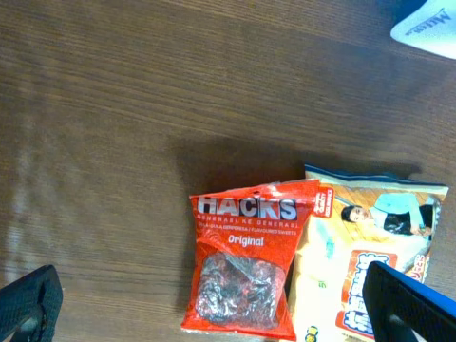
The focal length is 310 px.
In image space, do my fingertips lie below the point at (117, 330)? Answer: no
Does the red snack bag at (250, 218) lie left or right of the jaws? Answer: right
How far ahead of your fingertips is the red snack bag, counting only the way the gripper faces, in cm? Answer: 15.6 cm
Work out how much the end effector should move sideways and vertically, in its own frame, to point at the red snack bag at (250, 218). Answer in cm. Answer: right 3.1 cm; down 8.5 cm
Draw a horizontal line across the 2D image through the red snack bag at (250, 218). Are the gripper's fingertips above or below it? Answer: below
